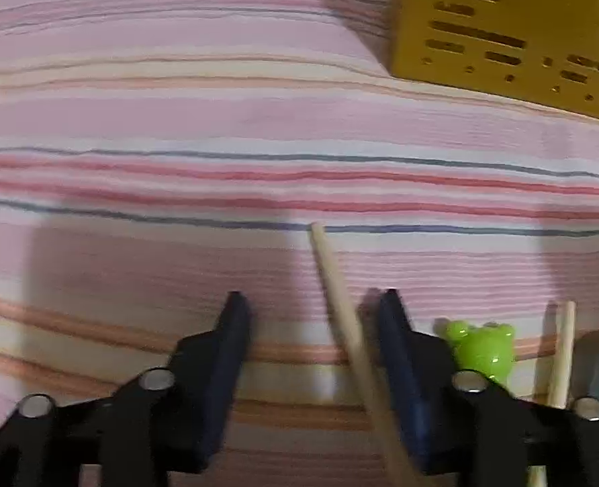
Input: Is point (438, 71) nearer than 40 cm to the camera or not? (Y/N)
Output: Y.
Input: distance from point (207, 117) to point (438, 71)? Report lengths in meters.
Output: 0.114 m.
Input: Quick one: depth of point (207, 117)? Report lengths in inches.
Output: 6.5 in.
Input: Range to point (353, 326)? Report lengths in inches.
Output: 4.8 in.
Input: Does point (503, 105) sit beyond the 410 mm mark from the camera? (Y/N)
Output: N.
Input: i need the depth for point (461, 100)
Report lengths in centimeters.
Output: 17.7 cm.
